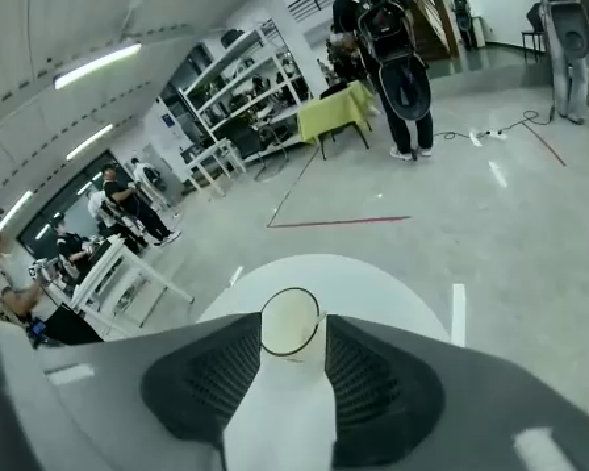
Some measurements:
The camera sees the point at (466, 329) at a depth of 0.9 meters.
The range from the camera to the point at (259, 254) is 2.3 meters.
As far as I can tell, the point at (192, 267) is 2.8 meters from the camera.
Measured point to point, the point at (434, 155) and the point at (466, 329) are 1.9 meters apart.
The point at (434, 155) lies at roughly 1.9 meters from the camera.
Between the point at (397, 207) and the point at (459, 128), the one that comes first in depth is the point at (397, 207).
The distance between the camera and the point at (285, 130) comes out to 4.3 meters.
